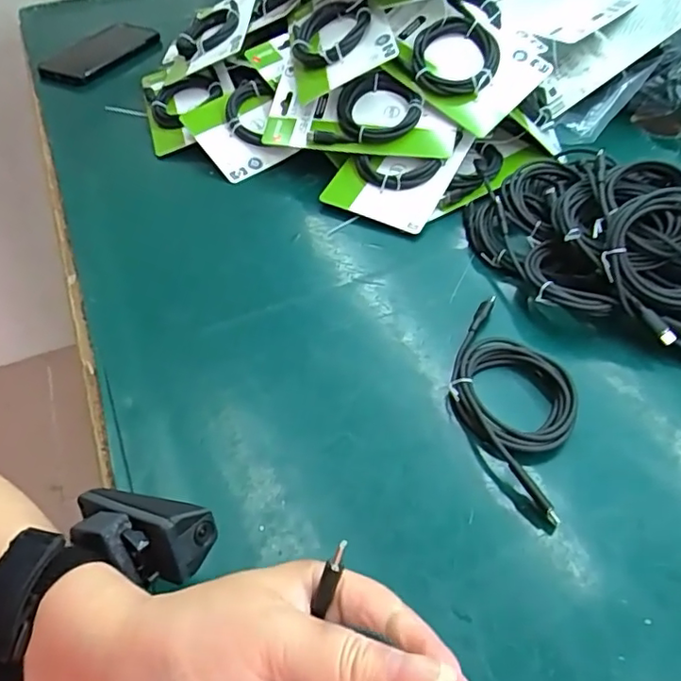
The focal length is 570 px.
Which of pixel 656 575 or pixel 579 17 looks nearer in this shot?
pixel 656 575

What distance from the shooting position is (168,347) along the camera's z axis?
1.361ft

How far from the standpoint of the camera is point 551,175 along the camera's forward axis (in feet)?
1.69

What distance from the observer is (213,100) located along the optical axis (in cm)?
59.9

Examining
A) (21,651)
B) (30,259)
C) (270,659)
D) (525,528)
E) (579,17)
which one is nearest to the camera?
(270,659)

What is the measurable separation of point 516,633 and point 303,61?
20.38 inches

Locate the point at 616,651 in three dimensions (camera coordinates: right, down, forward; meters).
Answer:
(0.135, 0.152, 0.277)

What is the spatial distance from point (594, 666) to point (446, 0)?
0.54 meters

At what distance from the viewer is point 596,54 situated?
64.6cm

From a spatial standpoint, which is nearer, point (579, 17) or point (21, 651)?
point (21, 651)

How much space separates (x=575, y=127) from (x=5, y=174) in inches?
38.72

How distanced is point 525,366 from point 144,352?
27.1 centimetres

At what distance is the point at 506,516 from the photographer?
32.5cm

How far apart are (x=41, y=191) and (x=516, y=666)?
1124 mm

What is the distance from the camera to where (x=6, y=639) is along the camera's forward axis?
21.6cm

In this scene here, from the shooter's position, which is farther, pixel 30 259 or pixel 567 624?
pixel 30 259

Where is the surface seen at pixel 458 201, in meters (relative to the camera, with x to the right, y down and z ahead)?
(0.107, -0.126, 0.515)

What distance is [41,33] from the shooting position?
82.2 cm

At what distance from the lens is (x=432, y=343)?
40.1 centimetres

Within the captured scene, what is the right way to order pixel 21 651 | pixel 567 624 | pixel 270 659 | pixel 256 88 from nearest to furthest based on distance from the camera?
pixel 270 659, pixel 21 651, pixel 567 624, pixel 256 88

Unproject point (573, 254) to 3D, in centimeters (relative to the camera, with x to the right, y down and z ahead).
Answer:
(18.1, -6.7, 44.0)

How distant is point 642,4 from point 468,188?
1.076ft

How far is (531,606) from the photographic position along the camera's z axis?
290 mm
